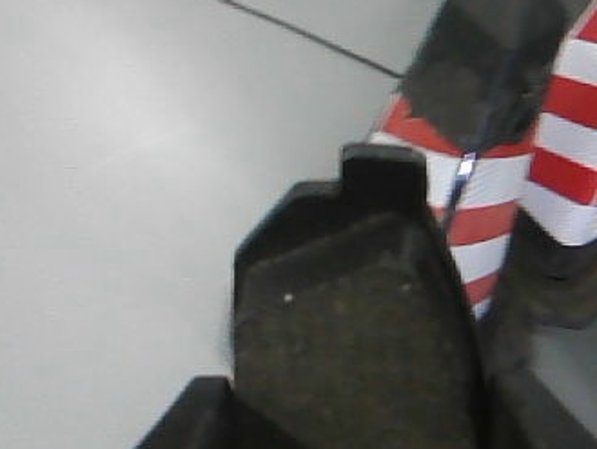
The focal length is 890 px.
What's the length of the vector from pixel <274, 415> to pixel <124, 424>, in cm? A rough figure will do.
111 centimeters
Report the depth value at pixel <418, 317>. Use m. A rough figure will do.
0.11 meters
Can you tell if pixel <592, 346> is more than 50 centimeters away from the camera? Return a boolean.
true
